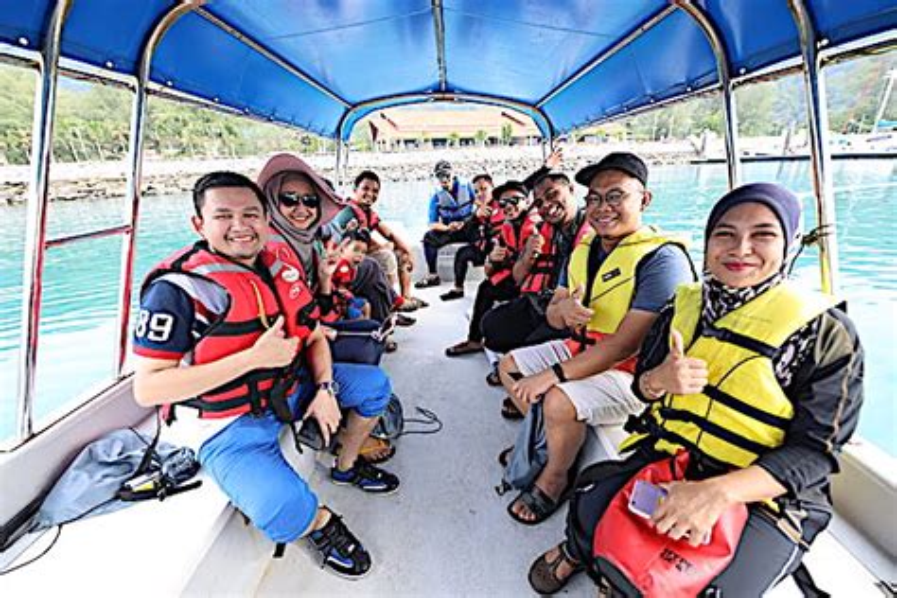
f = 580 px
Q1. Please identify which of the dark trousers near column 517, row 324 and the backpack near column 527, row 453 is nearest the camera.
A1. the backpack

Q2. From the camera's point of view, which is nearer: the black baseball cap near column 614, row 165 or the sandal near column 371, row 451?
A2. the black baseball cap

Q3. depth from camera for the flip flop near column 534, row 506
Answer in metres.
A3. 1.90 m

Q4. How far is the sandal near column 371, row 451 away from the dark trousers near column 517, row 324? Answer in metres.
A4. 0.87 m

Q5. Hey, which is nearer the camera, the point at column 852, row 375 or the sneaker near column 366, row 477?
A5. the point at column 852, row 375

